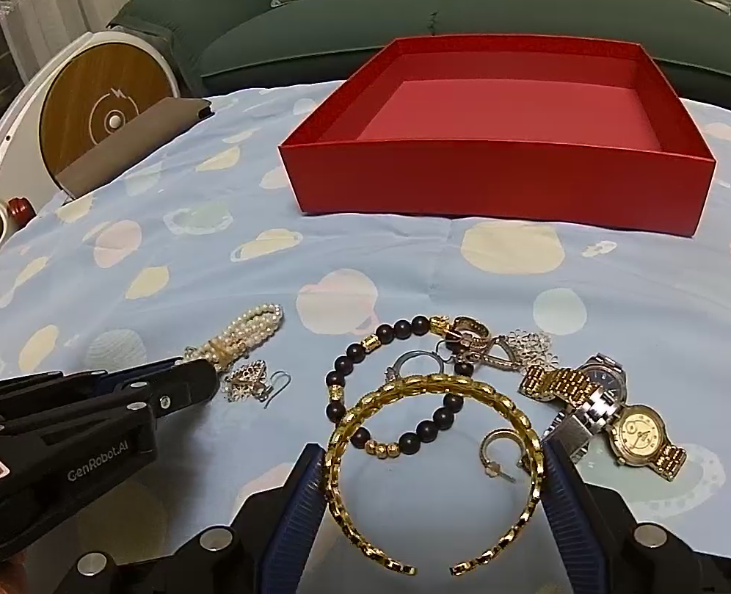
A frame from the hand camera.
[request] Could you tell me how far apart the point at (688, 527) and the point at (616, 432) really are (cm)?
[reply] about 4.5 cm
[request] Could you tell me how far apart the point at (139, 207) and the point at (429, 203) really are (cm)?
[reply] about 27.2 cm
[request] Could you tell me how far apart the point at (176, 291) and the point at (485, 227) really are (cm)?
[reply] about 18.8 cm
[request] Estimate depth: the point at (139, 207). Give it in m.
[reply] about 0.369 m
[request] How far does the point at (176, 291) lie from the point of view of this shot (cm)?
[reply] about 26.5 cm
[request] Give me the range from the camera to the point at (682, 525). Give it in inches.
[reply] about 4.3 in
